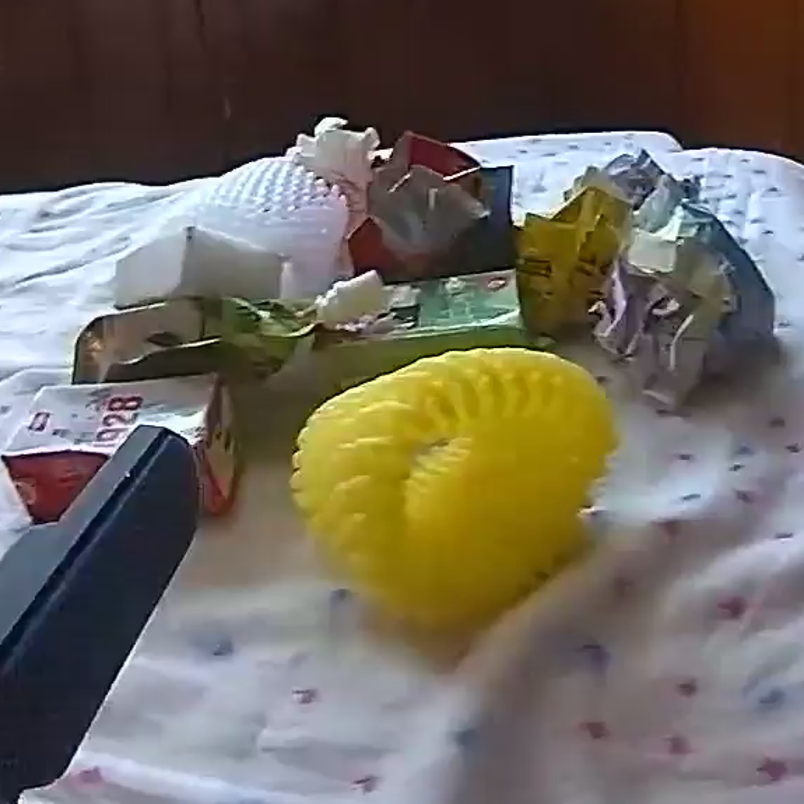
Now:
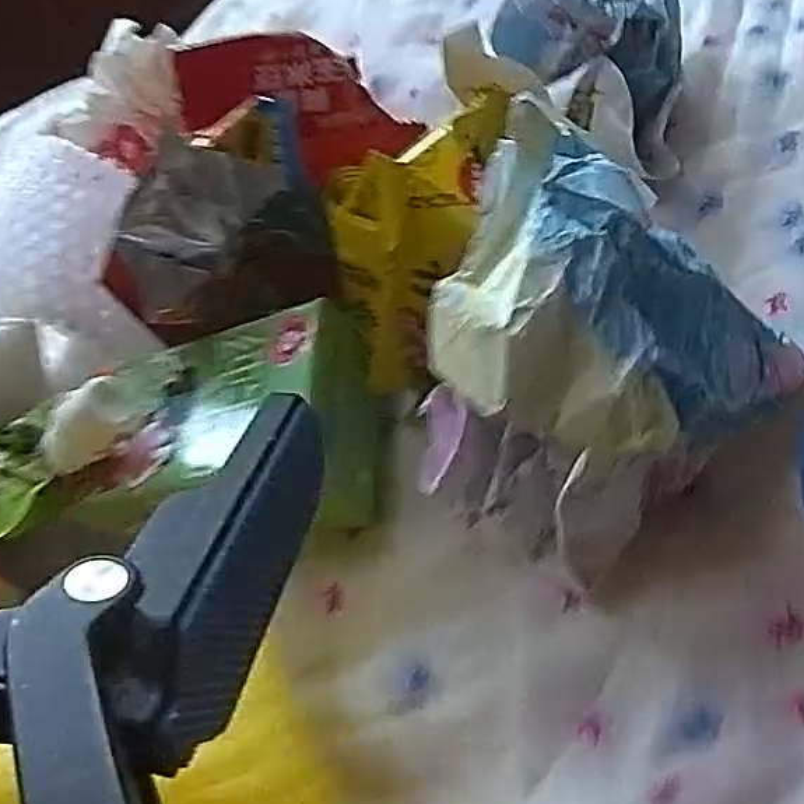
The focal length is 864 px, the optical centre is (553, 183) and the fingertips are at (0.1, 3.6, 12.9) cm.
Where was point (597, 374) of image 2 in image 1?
[710, 267]
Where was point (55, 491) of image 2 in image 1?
[312, 337]
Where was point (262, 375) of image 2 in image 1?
[476, 298]
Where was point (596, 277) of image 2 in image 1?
[707, 237]
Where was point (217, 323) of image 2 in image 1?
[429, 275]
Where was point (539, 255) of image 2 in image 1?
[684, 223]
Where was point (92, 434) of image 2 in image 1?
[363, 303]
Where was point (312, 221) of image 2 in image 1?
[503, 236]
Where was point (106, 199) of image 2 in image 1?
[331, 206]
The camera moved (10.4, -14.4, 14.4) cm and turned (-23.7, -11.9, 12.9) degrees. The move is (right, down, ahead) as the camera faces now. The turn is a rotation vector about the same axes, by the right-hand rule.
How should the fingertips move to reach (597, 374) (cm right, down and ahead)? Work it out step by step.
In image 1: (710, 267)
Lens distortion: small
Without the rotation = (710, 267) rotated by (23.7, 11.9, -12.9) degrees = (895, -171)
Parallax in y = -171 - 374 = -545 px
Pixels from centre = -171 - 183 = -354 px
Depth = (focal length * move down - pixels from centre * move ahead) / parallax = (864 * (-14.4) - (-354) * 14.4) / (-545) = (-12441.6 - (-5097.6)) / (-545) = -7344 / (-545) = 13.5 cm
Right of the camera = (x - centre x) * depth / focal length = (597 - 553) * 13.5 / 864 = 0.7 cm
Down from the camera = (y - centre y) * depth / focal length = (374 - 183) * 13.5 / 864 = 3.0 cm
Offset = (right, down, depth) - fingertips = (0.7, 3.0, 13.5) - (0.1, 3.6, 12.9) = (0.6, -0.6, 0.6) cm
Would closing now pinch that exact spot? maybe
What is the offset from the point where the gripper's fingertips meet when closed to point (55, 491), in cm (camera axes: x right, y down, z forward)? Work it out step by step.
In image 1: (312, 337)
Lens distortion: too large to triangulate
Depth ~ 18.3 cm
Right of the camera ~ -12.7 cm
Down from the camera ~ 7.8 cm
Offset = (right, down, depth) - fingertips = (-12.7, 7.8, 18.3) - (0.1, 3.6, 12.9) = (-12.8, 4.2, 5.4) cm
Would closing now pinch that exact spot? no
